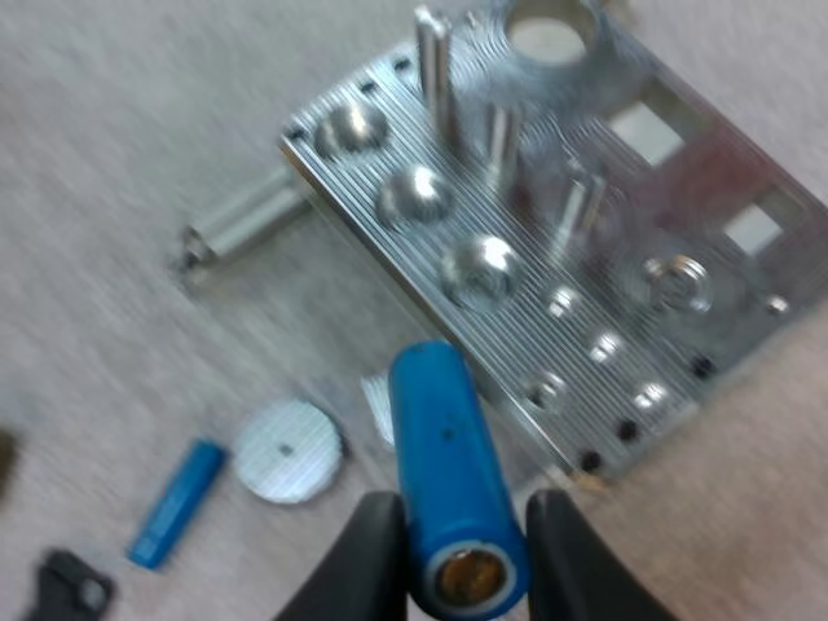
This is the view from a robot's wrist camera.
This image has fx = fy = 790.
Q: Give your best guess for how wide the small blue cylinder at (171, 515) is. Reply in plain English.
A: My estimate is 0.7 in.
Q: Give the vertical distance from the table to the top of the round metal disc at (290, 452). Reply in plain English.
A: It reaches 1.1 in.
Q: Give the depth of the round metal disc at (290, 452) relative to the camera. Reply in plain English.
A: Looks like 14.9 in.
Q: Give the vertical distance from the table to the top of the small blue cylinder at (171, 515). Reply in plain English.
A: Its top is 0.6 in up.
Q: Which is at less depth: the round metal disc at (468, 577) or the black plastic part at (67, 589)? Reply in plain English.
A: The round metal disc, I think.
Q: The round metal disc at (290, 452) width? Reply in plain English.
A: I'd put it at 1.9 in.
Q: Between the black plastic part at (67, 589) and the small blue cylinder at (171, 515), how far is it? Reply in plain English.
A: The distance is about 2.3 in.
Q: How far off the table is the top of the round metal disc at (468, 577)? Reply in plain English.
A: Its top is 11.9 in up.
